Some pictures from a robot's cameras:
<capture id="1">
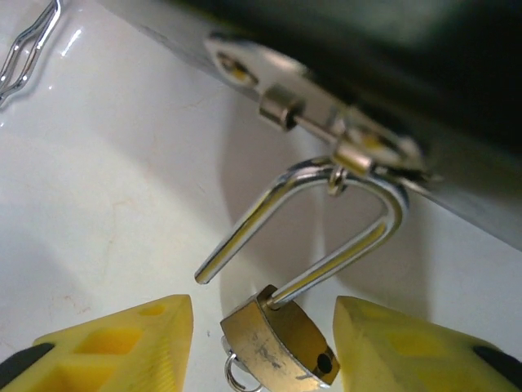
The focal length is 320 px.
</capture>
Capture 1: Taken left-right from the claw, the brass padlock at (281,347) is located 5 millimetres to the right.
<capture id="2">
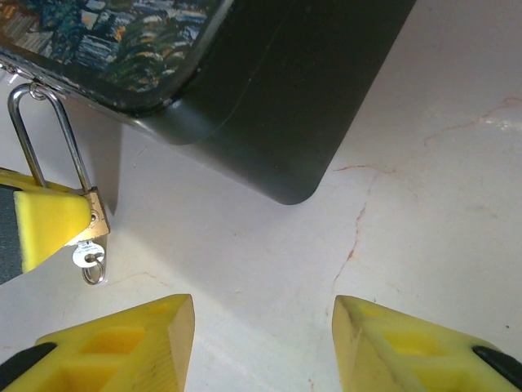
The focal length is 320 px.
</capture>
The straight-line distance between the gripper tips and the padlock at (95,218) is 119 millimetres.
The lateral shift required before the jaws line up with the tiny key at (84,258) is 99 millimetres to the left.
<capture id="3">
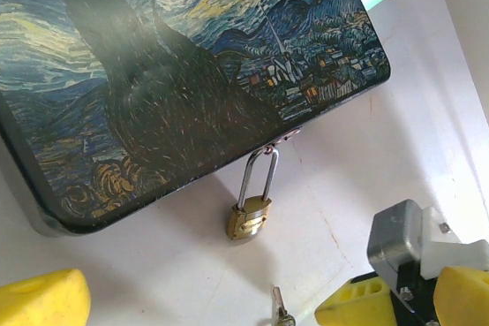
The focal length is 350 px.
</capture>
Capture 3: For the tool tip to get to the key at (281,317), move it 16 millimetres to the right, 144 millimetres down and 108 millimetres forward.
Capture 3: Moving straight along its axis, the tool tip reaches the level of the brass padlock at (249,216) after 123 millimetres.
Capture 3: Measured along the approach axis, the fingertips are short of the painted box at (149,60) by 80 millimetres.
